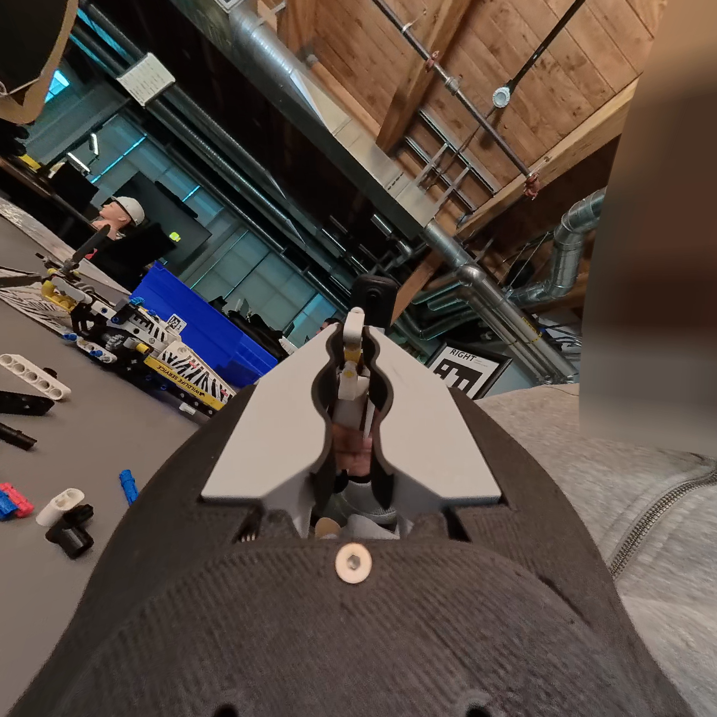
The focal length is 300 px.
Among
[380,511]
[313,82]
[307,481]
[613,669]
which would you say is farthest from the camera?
[313,82]

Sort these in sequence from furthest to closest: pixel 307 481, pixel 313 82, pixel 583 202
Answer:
1. pixel 313 82
2. pixel 583 202
3. pixel 307 481

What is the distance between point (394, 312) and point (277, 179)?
3.230 meters

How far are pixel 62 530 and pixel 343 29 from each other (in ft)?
13.073

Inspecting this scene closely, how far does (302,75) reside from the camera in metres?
2.519

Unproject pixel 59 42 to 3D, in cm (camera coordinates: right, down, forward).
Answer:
(-38.5, -40.7, 38.8)

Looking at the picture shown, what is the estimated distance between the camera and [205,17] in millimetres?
2484

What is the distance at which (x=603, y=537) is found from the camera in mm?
187

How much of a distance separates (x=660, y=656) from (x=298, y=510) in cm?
18.4

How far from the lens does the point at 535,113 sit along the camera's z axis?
2272 mm

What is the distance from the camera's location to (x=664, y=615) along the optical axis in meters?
0.143

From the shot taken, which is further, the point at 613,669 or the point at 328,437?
the point at 328,437

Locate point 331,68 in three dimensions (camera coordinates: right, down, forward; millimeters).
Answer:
(-279, -2995, 3103)

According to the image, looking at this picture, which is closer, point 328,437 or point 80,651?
point 80,651

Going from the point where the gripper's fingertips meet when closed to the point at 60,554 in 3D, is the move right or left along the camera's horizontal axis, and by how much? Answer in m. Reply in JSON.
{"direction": "left", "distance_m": 0.110}

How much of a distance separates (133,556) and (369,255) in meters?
4.936

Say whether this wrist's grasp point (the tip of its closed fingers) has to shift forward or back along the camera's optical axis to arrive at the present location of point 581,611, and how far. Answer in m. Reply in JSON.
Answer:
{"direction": "back", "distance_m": 0.105}

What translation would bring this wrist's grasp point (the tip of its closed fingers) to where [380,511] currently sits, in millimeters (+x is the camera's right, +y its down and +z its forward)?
(23, 176, 166)

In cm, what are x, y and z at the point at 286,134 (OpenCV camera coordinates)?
(-93.5, -293.2, 393.4)

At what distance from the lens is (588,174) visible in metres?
2.374

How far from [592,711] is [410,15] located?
11.481ft

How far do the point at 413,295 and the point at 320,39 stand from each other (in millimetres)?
2622

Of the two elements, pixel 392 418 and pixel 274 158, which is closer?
pixel 392 418

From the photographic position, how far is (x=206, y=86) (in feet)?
13.951

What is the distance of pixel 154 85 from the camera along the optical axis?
218.6cm

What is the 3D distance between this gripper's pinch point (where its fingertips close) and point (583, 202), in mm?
2430

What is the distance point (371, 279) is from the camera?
291 mm
